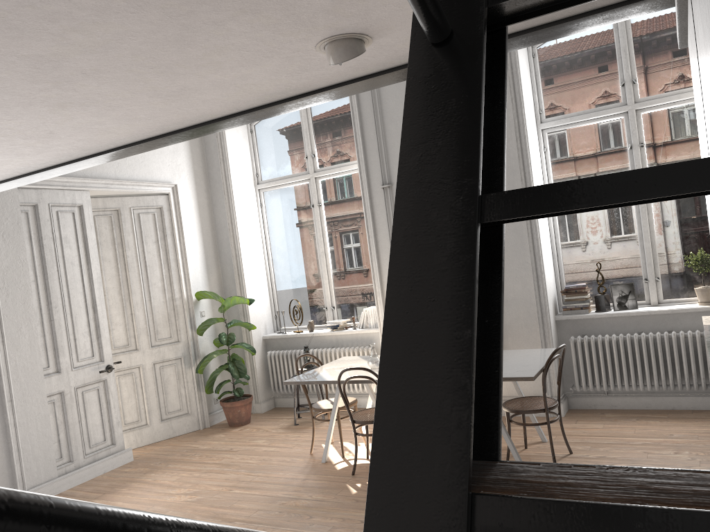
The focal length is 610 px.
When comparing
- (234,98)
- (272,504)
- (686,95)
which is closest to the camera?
(234,98)

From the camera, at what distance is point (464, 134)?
551 millimetres

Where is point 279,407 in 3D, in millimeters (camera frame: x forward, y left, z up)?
(7898, 966, -1753)

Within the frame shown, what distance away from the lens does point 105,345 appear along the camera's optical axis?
625 cm

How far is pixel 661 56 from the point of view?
578 centimetres

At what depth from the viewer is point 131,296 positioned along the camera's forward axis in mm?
6889

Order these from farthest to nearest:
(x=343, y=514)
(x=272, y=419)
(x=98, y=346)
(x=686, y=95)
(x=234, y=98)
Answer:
(x=272, y=419)
(x=98, y=346)
(x=686, y=95)
(x=343, y=514)
(x=234, y=98)

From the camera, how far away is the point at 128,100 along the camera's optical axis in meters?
2.23

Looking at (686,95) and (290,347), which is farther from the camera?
(290,347)

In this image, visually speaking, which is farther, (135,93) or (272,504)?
(272,504)

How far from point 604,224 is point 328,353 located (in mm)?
3372

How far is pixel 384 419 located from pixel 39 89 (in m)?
1.97

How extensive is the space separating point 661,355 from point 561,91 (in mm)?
2753

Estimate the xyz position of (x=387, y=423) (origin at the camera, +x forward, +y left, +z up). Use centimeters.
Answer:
(47, -3, -12)

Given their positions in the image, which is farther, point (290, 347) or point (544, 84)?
point (290, 347)

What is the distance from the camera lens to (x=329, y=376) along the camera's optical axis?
17.8 feet

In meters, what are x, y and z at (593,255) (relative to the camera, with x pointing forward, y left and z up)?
(6.20, -2.41, 0.16)

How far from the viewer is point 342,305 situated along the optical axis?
7643mm

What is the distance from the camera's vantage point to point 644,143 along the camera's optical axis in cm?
589

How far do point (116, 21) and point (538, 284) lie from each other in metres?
5.08

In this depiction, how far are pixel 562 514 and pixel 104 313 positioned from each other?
6.48 metres

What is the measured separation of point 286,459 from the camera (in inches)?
226

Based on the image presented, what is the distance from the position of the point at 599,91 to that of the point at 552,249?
1.62 meters
